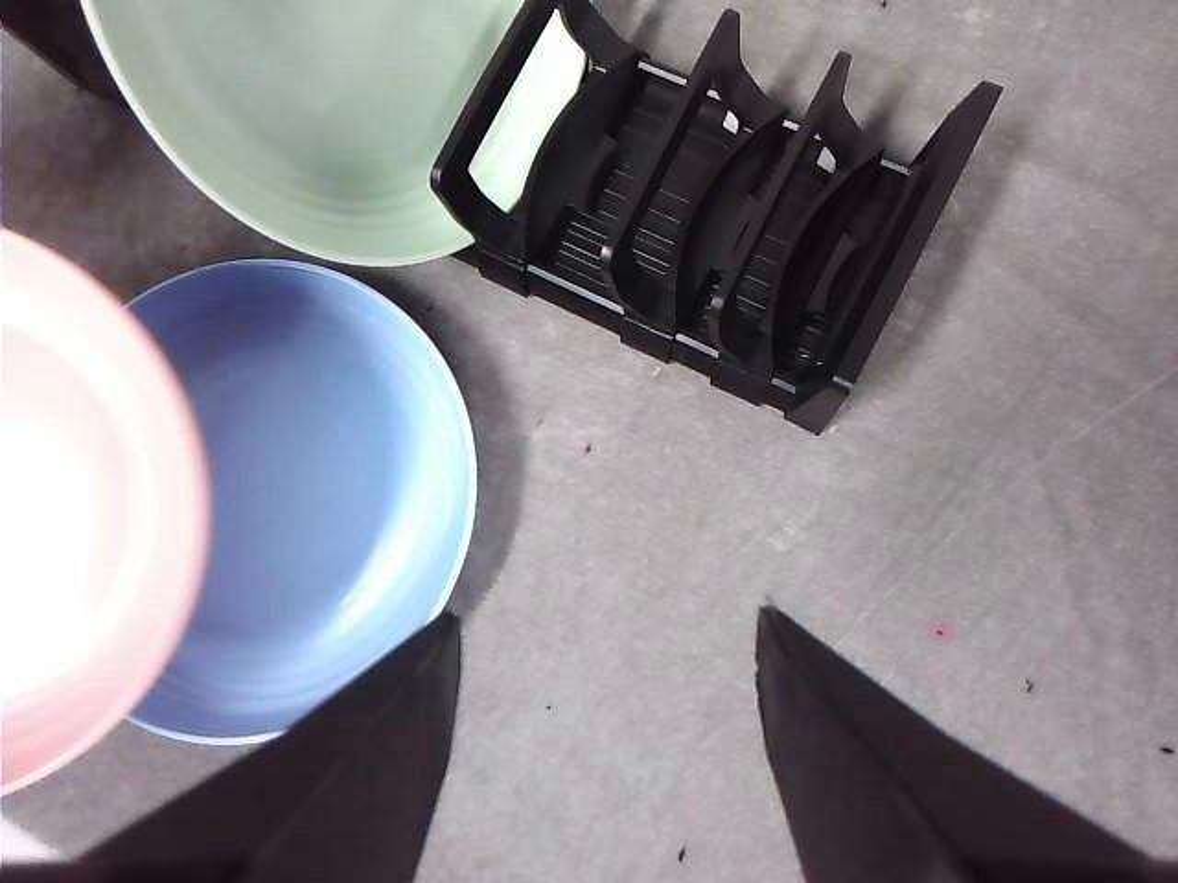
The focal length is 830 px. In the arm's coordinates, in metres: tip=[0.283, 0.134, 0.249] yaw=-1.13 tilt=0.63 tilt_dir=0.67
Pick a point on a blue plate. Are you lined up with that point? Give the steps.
Blue plate: at (328, 405)
Where the gripper would land if lowered vertically: (692, 643)
Error right in the image ~ -0.158 m
Error up in the image ~ 0.101 m
Image right, in the arm's axes = (cos(yaw), sin(yaw)) = (cos(-1.13), sin(-1.13)) = (0.427, -0.904)
Image up, in the arm's axes = (-sin(yaw), cos(yaw)) = (0.904, 0.427)
Move = error right * image right + error up * image up = -0.158 * (0.427, -0.904) + 0.101 * (0.904, 0.427) = (0.024, 0.186) m
New position = tip + move = (0.283, 0.134) + (0.024, 0.186) = (0.307, 0.320) m
Distance to move = sqrt(0.024**2 + 0.186**2) = 0.188 m
Lined up (within 0.02 m)? 0.188 >= 0.02, so no
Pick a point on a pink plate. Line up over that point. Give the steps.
Pink plate: at (103, 479)
Where the gripper would land if lowered vertically: (692, 643)
Error right in the image ~ -0.212 m
Error up in the image ~ 0.058 m
Image right, in the arm's axes = (cos(yaw), sin(yaw)) = (cos(-1.13), sin(-1.13)) = (0.427, -0.904)
Image up, in the arm's axes = (-sin(yaw), cos(yaw)) = (0.904, 0.427)
Move = error right * image right + error up * image up = -0.212 * (0.427, -0.904) + 0.058 * (0.904, 0.427) = (-0.038, 0.216) m
New position = tip + move = (0.283, 0.134) + (-0.038, 0.216) = (0.245, 0.350) m
Distance to move = sqrt((-0.038)**2 + 0.216**2) = 0.219 m
Lined up before the move (within 0.02 m)? 0.219 >= 0.02, so no
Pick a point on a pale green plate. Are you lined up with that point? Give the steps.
Pale green plate: at (308, 111)
Where the gripper would land if lowered vertically: (692, 643)
Error right in the image ~ -0.136 m
Error up in the image ~ 0.195 m
Image right, in the arm's axes = (cos(yaw), sin(yaw)) = (cos(-1.13), sin(-1.13)) = (0.427, -0.904)
Image up, in the arm's axes = (-sin(yaw), cos(yaw)) = (0.904, 0.427)
Move = error right * image right + error up * image up = -0.136 * (0.427, -0.904) + 0.195 * (0.904, 0.427) = (0.118, 0.206) m
New position = tip + move = (0.283, 0.134) + (0.118, 0.206) = (0.401, 0.340) m
Distance to move = sqrt(0.118**2 + 0.206**2) = 0.237 m
Lined up (within 0.02 m)? 0.237 >= 0.02, so no
